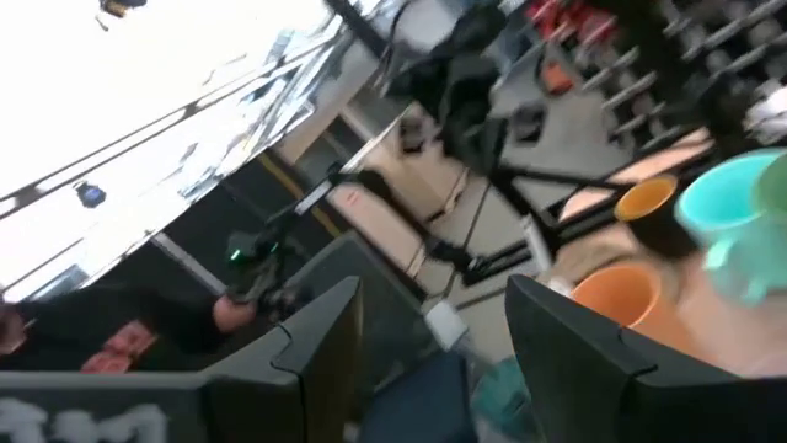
the orange cup near column 619, row 291 distance to camera (mm) = 351
the light-blue mug along-axis offset from the gripper tips (mm) = 182
gripper advance to level with the green cup near column 769, row 196 (mm) = 170
wrist-cam gripper alignment to the orange cup near column 619, row 291 (mm; count right and down as positive) = 187, 124
the green cup near column 769, row 196 offset from gripper (L/R) (mm; use signs: + is right) = 250
